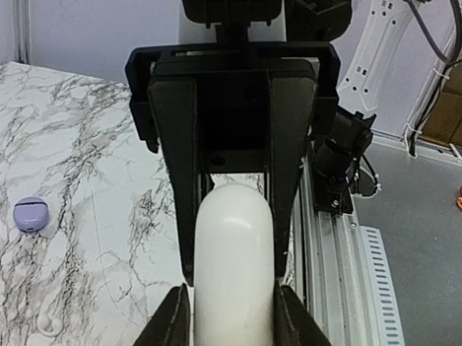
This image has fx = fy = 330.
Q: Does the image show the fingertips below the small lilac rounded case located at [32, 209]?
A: yes
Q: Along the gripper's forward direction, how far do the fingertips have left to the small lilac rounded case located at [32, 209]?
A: 22.6 centimetres
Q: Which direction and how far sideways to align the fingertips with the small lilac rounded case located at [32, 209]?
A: 25.0 centimetres to the left
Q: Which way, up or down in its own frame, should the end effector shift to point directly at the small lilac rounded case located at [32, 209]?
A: down
